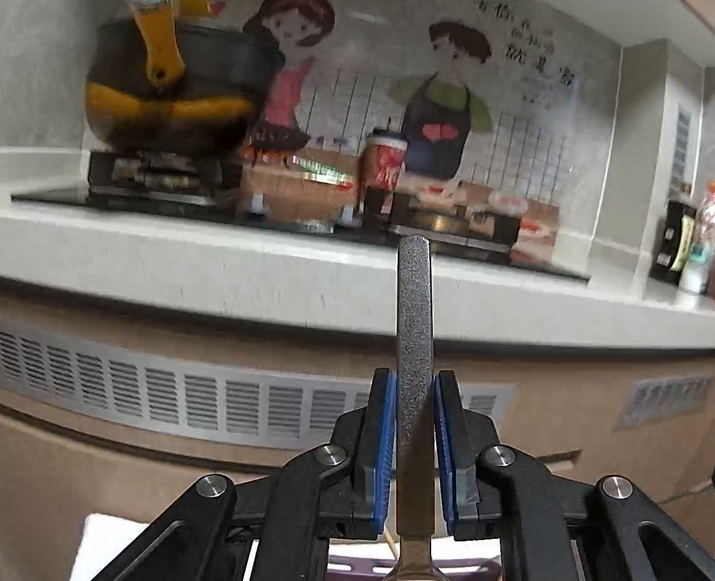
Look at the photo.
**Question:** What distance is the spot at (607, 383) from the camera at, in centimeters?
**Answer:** I'd estimate 38.4 centimeters.

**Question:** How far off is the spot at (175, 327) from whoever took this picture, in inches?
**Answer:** Around 11.4 inches.

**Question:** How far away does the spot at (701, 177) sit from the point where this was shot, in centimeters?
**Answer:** Its depth is about 71.5 centimeters.

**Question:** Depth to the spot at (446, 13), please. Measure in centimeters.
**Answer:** It's 73.1 centimeters away.

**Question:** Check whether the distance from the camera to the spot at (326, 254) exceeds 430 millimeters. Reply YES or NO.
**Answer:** NO

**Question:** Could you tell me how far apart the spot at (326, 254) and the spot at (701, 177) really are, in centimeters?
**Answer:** That's roughly 108.9 centimeters.

